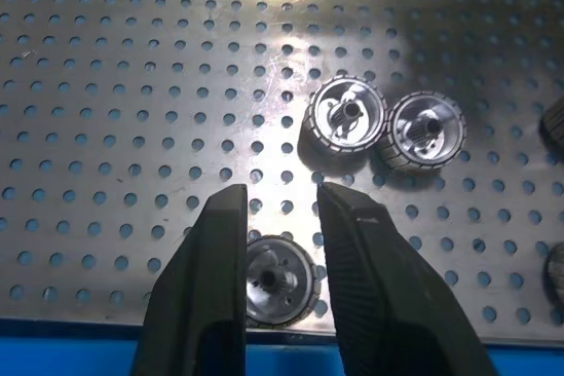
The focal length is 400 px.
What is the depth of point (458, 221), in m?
0.194
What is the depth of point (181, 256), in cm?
7.3
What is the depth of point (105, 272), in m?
0.181
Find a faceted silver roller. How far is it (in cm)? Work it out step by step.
Position in the image: (425, 128)
Opposite edges: (410, 170), (440, 94)
Size in the image = sqrt((440 - 410)^2 + (170 - 94)^2) = 82 px
Actual size: about 4.0 cm
Distance = focal length * actual size / size in the image = 400 * 4.0 / 82 = 19.5 cm
